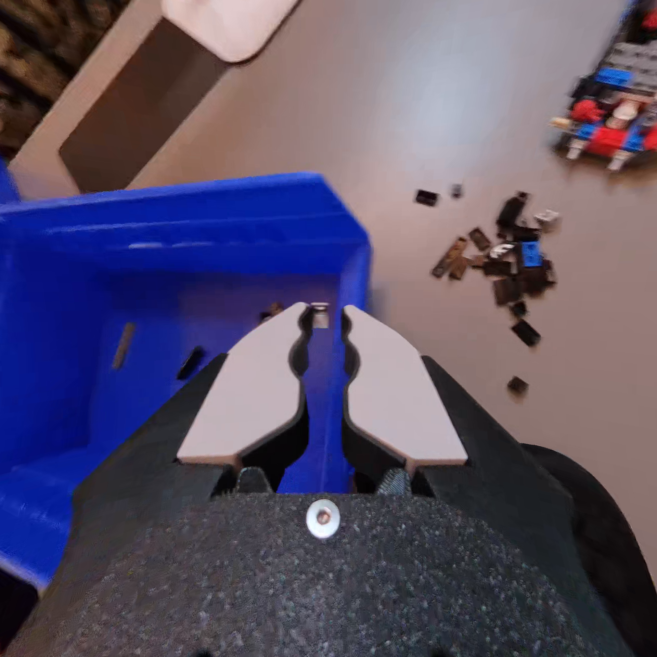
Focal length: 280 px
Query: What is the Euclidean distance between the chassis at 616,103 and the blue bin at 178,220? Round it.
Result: ~27 centimetres
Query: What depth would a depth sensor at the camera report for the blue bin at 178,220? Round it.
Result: ~17 centimetres
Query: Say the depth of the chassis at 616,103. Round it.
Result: ~16 centimetres
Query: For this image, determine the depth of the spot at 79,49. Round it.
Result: ~157 centimetres
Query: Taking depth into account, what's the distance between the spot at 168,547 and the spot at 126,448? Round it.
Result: ~3 centimetres
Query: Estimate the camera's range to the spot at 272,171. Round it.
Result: ~25 centimetres
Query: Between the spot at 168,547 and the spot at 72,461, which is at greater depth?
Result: The spot at 72,461
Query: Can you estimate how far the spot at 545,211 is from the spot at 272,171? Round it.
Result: ~22 centimetres
